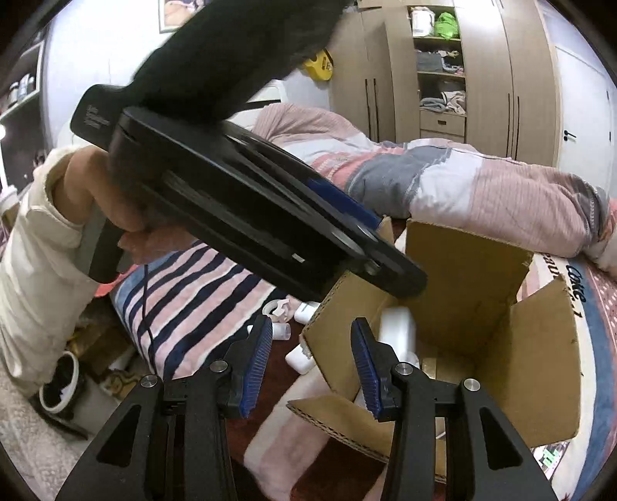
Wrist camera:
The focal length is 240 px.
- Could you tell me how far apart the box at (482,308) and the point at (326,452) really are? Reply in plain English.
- Approximately 22.8 cm.
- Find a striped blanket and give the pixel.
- (201,285)
